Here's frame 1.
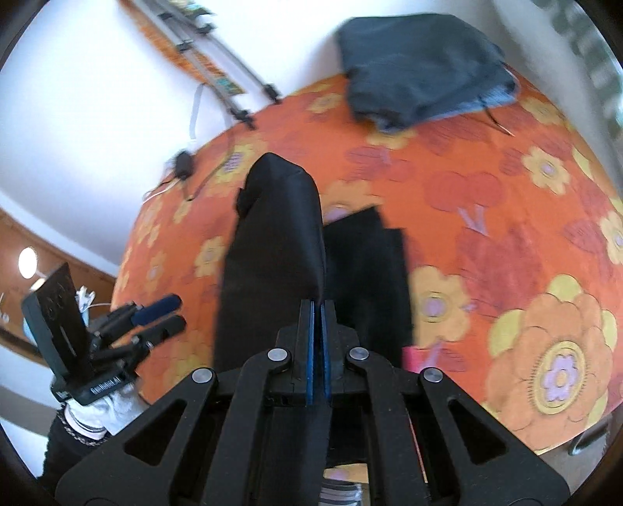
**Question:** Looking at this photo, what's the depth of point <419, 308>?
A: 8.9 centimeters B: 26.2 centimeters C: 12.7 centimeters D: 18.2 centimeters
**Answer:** D

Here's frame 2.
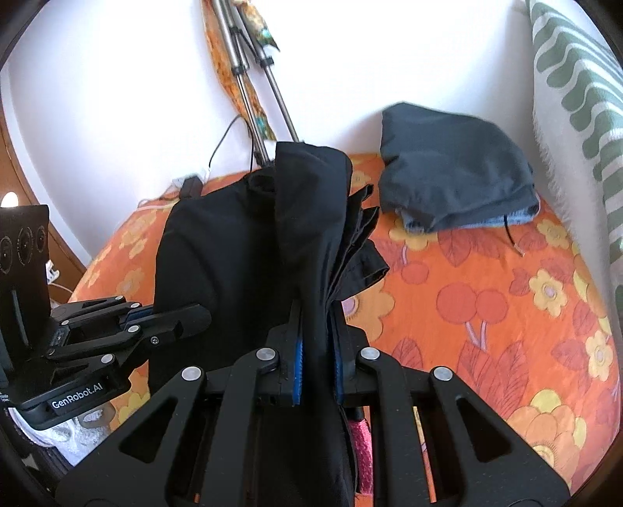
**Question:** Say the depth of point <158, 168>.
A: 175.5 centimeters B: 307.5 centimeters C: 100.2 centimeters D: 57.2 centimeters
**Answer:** D

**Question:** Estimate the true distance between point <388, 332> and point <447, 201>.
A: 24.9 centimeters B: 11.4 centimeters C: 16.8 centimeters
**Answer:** C

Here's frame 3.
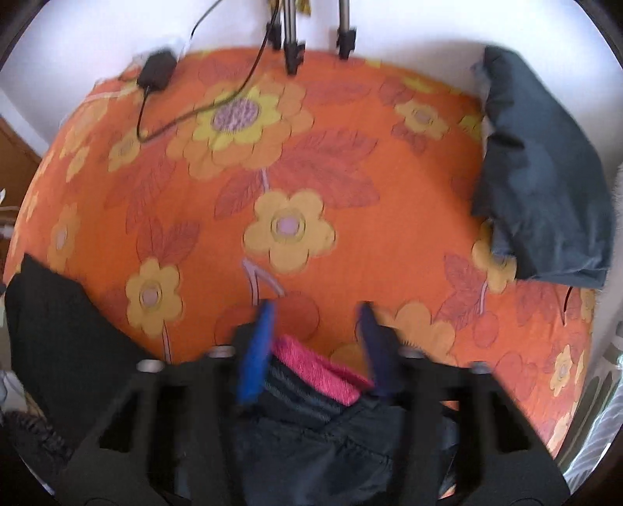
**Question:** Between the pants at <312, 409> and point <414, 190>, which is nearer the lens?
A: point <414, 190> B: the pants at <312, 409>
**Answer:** B

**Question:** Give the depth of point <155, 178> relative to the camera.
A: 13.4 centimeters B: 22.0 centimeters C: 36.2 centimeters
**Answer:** B

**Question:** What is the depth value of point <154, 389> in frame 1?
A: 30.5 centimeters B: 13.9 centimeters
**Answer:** A

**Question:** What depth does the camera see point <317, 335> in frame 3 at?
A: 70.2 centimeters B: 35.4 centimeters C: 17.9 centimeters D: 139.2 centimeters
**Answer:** C

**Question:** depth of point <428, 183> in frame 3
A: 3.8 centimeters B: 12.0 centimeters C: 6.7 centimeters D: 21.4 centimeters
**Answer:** D

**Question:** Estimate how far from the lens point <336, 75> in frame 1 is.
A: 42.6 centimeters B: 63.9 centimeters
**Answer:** A

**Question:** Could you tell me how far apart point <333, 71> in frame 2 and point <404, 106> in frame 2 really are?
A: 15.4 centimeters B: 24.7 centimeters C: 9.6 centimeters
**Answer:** A

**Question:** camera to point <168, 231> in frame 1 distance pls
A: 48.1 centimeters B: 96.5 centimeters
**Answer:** A

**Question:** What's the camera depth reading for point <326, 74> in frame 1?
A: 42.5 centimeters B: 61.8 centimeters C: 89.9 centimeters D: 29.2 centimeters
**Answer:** A

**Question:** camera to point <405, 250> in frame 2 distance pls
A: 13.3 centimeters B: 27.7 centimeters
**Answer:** B

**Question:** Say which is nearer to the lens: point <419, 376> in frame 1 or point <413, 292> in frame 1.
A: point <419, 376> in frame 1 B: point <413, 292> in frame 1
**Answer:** A

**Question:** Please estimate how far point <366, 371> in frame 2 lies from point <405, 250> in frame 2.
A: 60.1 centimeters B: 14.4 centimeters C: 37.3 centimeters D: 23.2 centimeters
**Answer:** D

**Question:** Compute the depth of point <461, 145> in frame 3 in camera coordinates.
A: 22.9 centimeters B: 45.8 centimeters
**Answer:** A

